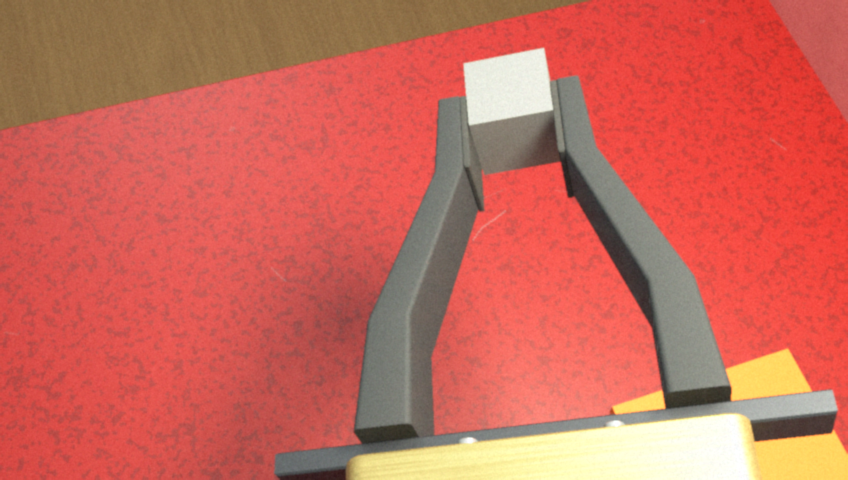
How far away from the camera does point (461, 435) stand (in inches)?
9.69

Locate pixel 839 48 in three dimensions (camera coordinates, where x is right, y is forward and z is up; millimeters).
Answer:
(201, 497, 93)

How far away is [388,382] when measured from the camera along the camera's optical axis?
0.250m

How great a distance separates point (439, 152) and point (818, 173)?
272 millimetres

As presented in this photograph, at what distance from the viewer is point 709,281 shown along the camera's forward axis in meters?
0.457

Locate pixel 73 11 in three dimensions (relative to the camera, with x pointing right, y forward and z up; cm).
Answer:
(-53.4, 156.7, 34.8)

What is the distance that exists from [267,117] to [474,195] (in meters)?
0.215

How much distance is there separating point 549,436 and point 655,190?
0.876 ft

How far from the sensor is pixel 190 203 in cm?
46.1

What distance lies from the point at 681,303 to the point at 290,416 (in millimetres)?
213

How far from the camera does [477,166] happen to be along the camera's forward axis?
0.301 meters

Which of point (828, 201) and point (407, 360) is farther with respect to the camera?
point (828, 201)

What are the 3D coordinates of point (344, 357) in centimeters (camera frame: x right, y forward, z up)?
(-3.3, 42.9, -4.9)

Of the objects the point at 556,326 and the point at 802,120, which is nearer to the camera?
the point at 556,326

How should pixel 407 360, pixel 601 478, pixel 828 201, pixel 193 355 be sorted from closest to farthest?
pixel 601 478 → pixel 407 360 → pixel 193 355 → pixel 828 201

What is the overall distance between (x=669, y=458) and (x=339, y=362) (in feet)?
0.728

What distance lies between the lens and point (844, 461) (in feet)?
1.354

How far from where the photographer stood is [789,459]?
16.22 inches

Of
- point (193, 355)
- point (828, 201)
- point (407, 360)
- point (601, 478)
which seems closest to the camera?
point (601, 478)

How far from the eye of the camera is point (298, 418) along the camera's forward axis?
0.415 m

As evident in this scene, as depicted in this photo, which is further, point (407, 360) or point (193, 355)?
point (193, 355)

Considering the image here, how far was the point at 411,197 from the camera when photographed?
1.540ft

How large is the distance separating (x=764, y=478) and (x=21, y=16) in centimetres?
143.6
